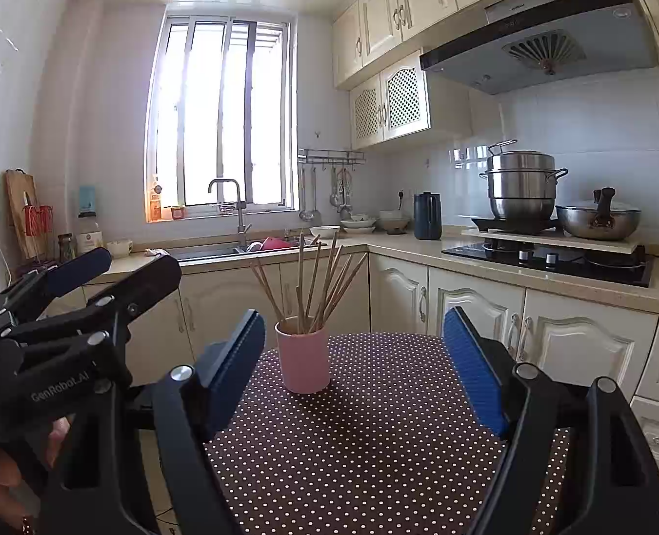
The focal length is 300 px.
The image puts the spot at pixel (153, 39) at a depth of 1155 mm.
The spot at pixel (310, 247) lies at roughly 1360 mm from the camera.
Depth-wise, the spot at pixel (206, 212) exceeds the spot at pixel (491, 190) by 650 mm.
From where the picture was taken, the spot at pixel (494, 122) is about 1190 mm away.
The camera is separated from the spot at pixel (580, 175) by 862 mm.
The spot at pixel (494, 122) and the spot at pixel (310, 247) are 1093 mm apart.
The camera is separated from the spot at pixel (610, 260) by 582 mm.
